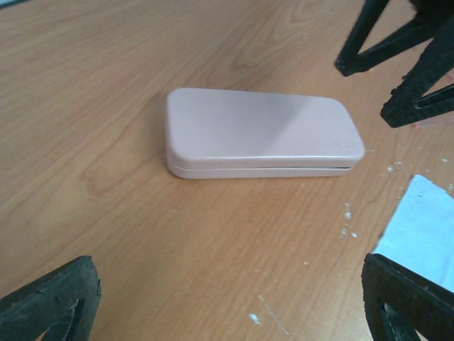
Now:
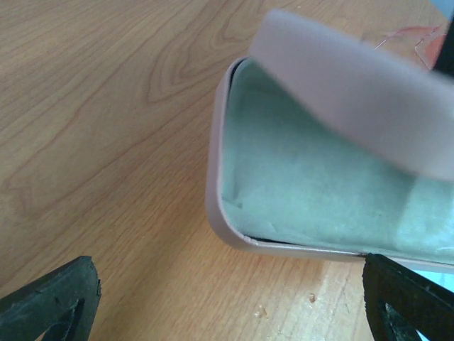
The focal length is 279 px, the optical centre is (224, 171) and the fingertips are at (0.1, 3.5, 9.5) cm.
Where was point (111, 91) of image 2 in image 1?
[148, 113]
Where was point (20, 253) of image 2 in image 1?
[91, 217]
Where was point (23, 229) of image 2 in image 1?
[93, 202]
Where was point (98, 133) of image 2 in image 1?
[140, 141]
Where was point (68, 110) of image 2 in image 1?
[120, 127]
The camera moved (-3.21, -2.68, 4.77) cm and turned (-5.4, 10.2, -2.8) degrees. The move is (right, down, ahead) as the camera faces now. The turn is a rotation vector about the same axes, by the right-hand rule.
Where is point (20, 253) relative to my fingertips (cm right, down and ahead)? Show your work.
Same point in image 1: (91, 217)
Lens distortion: small
Corrected for the turn = (91, 217) rotated by (5.4, -10.2, 2.8) degrees = (24, 185)
Disparity in y = 185 − 253 = -68 px
Pixels from centre = 185 − 171 = 14 px
Depth = (focal length × move down − pixels from centre × move ahead) ÷ disparity = (279 × (-2.68) − 14 × 4.77) ÷ (-68) = (-747.72 − 66.78) ÷ (-68) = -814.5 ÷ (-68) = 12.0 cm
Right of the camera = (x − centre x) × depth ÷ focal length = (20 − 224) × 12.0 ÷ 279 = -8.8 cm
Down from the camera = (y − centre y) × depth ÷ focal length = (253 − 171) × 12.0 ÷ 279 = 3.5 cm
Offset = (right, down, depth) − fingertips = (-8.8, 3.5, 12.0) − (0.1, 3.5, 9.5) = (-8.9, 0.0, 2.5) cm
Is that point where the fingertips would close? no
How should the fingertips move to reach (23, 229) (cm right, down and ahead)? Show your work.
Same point in image 1: (93, 202)
Lens distortion: small
Corrected for the turn = (93, 202) rotated by (5.4, -10.2, 2.8) degrees = (26, 169)
Disparity in y = 169 − 229 = -60 px
Pixels from centre = 169 − 171 = -2 px
Depth = (focal length × move down − pixels from centre × move ahead) ÷ disparity = (279 × (-2.68) − (-2) × 4.77) ÷ (-60) = (-747.72 − (-9.54)) ÷ (-60) = -738.18 ÷ (-60) = 12.3 cm
Right of the camera = (x − centre x) × depth ÷ focal length = (23 − 224) × 12.3 ÷ 279 = -8.9 cm
Down from the camera = (y − centre y) × depth ÷ focal length = (229 − 171) × 12.3 ÷ 279 = 2.6 cm
Offset = (right, down, depth) − fingertips = (-8.9, 2.6, 12.3) − (0.1, 3.5, 9.5) = (-9.0, -0.9, 2.8) cm
Is that point where the fingertips would close? no
